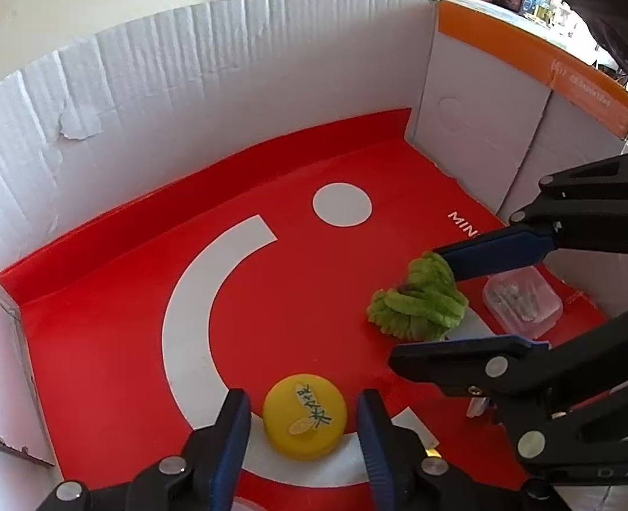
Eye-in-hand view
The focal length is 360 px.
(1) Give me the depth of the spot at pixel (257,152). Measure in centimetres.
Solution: 17.9 centimeters.
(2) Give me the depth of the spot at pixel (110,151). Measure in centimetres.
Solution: 13.1 centimeters.
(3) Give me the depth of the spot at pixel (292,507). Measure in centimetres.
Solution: 9.9 centimeters.
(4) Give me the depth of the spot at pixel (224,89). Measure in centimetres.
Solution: 14.8 centimeters.
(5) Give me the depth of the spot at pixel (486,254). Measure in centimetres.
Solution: 13.8 centimeters.
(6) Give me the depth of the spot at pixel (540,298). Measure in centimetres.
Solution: 14.3 centimeters.
